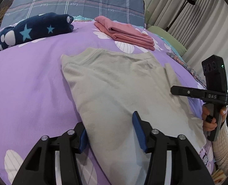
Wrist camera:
closest between the green cushion near (165, 37) and the pale grey-green T-shirt near (118, 85) ... the pale grey-green T-shirt
closest between the point at (104, 18) and the point at (60, 66) ... the point at (60, 66)
closest between the point at (121, 44) and the point at (184, 48) ... the point at (121, 44)
closest between the point at (108, 38) and the point at (183, 113) ... the point at (183, 113)
depth to the point at (174, 115) ... 14.2 cm
